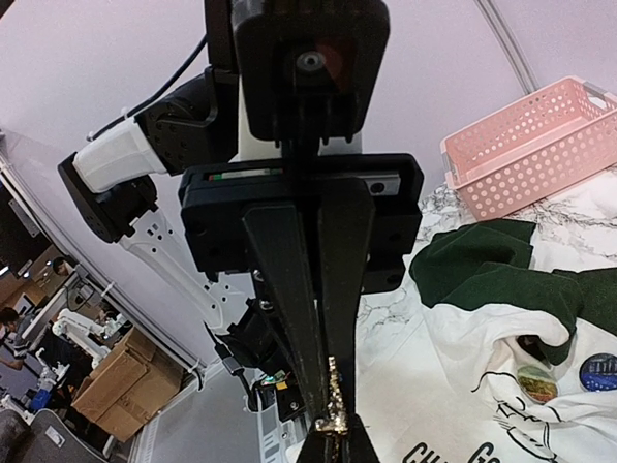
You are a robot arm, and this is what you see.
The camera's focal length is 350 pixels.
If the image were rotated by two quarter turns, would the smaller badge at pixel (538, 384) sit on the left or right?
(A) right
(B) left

(B)

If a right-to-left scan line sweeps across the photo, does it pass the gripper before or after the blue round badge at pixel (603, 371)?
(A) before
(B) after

(B)

